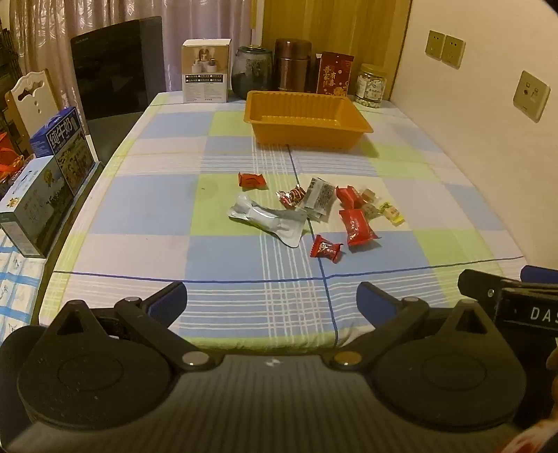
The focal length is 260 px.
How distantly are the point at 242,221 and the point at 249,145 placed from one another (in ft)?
0.75

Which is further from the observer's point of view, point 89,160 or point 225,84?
point 89,160

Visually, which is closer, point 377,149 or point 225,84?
point 377,149

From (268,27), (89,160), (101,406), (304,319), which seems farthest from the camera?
(89,160)

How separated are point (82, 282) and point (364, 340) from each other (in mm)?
356

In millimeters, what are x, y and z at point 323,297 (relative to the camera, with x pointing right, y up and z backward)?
(63, -94, -305)

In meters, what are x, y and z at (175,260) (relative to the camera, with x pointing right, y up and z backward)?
(-0.126, -0.052, -0.324)

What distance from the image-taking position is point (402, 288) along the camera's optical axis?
314mm

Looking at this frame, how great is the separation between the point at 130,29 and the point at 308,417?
3.400ft

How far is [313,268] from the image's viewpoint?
1.101 feet

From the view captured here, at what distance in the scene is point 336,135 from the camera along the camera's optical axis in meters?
0.52

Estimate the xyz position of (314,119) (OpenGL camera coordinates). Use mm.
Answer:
(115, 275, -663)

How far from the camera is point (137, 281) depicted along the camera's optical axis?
11.57 inches

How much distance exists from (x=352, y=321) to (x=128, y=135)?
0.62 meters

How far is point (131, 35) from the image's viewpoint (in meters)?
0.64

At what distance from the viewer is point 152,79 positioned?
2.681ft

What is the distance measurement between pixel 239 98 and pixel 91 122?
672 mm

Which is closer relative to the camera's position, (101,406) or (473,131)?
(101,406)

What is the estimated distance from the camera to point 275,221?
14.38 inches

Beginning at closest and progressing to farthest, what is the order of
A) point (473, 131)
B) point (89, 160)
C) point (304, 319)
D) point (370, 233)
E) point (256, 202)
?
1. point (304, 319)
2. point (370, 233)
3. point (256, 202)
4. point (473, 131)
5. point (89, 160)

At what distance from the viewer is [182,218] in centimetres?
37.8

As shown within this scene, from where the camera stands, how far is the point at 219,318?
10.86 inches

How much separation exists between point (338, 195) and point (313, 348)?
0.24 m
